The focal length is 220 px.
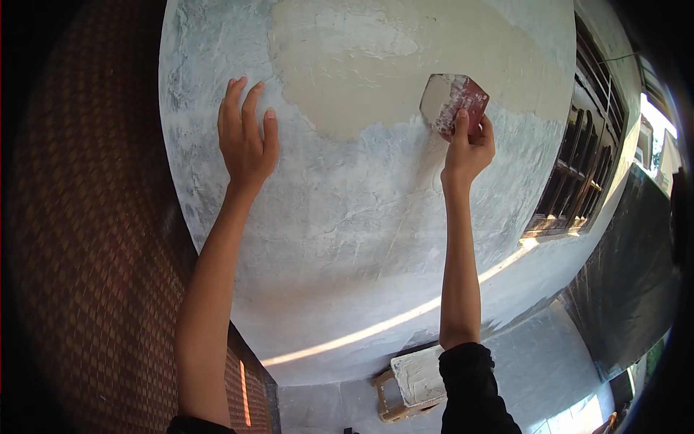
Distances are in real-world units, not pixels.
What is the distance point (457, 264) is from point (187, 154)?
1.473 ft

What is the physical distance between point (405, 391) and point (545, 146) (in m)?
1.091

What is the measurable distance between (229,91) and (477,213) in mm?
545

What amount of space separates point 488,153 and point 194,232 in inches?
20.83

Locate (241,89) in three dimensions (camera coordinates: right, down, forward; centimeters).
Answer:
(-13.9, -17.5, 23.0)

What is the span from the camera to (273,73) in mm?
239

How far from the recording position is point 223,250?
23.1cm

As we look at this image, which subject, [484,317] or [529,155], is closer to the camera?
[529,155]

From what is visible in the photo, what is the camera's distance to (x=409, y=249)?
0.495 m

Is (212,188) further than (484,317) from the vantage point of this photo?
No

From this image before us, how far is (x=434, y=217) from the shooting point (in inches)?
17.52

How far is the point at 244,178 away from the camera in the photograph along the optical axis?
27.7 cm

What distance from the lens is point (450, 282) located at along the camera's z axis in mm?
301

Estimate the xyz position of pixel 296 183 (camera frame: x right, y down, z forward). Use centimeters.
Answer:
(-8.2, -6.4, 35.2)

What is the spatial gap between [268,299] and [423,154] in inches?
19.43

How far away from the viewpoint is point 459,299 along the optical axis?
0.283 metres

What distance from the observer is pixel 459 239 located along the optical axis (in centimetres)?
28.7

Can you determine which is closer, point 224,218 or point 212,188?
point 224,218

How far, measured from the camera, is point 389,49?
0.241 m

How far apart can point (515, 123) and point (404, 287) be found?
514 millimetres

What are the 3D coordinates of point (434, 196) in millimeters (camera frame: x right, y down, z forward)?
(171, -51, 410)

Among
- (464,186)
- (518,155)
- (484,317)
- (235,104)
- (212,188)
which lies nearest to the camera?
(235,104)

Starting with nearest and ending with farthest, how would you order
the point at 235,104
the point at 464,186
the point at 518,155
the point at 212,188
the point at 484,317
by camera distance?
the point at 235,104 → the point at 464,186 → the point at 212,188 → the point at 518,155 → the point at 484,317
